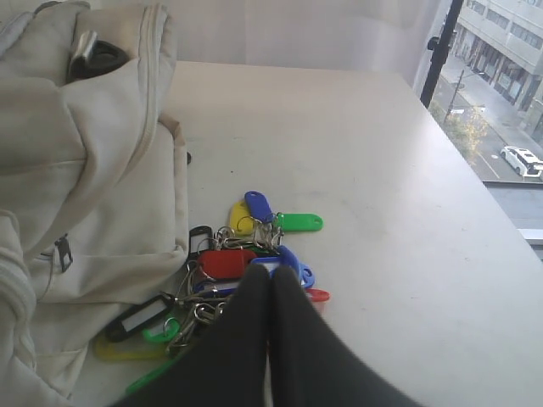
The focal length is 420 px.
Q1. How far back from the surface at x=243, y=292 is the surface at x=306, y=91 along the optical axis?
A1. The surface at x=306, y=91 sits deeper in the scene than the surface at x=243, y=292, by 532 mm.

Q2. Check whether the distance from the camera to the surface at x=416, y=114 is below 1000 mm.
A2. Yep

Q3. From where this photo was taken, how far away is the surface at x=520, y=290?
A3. In this image, the depth of the surface at x=520, y=290 is roughly 334 mm.

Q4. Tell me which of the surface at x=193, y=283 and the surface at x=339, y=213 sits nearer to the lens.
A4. Looking at the surface at x=193, y=283 and the surface at x=339, y=213, what sits nearer the lens is the surface at x=193, y=283.

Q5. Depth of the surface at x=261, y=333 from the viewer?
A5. Relative to the camera, the surface at x=261, y=333 sits at a depth of 84 mm.

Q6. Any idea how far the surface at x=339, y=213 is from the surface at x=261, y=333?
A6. The distance separating the surface at x=339, y=213 and the surface at x=261, y=333 is roughly 322 mm.

